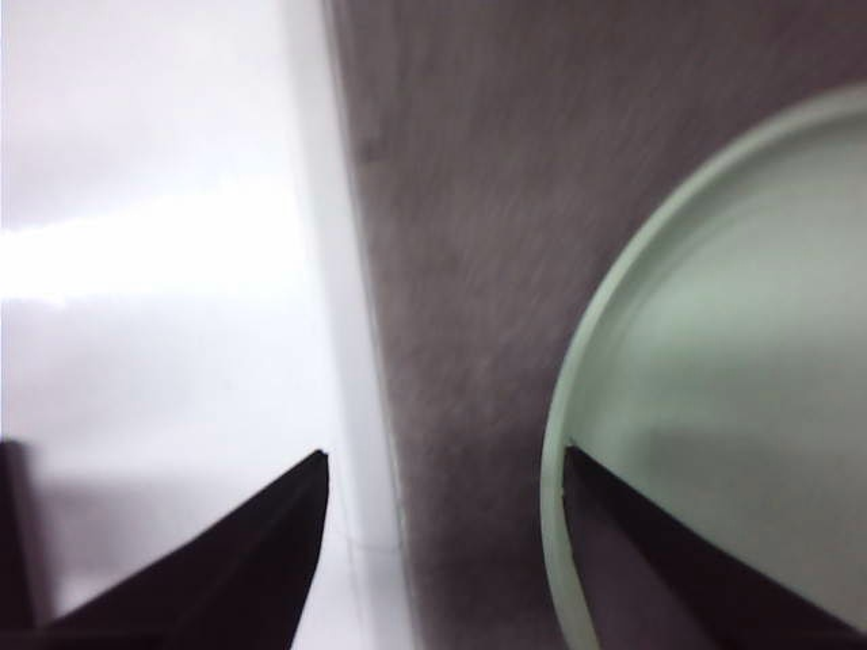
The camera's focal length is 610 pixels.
Sideways move to line up with the green plate at (711, 385), please. I need it in millimeters. Use signs: + is right. -> 83
What advance is still needed to bring the fingertips level with the green plate at (711, 385) (millimeters)? -> 68
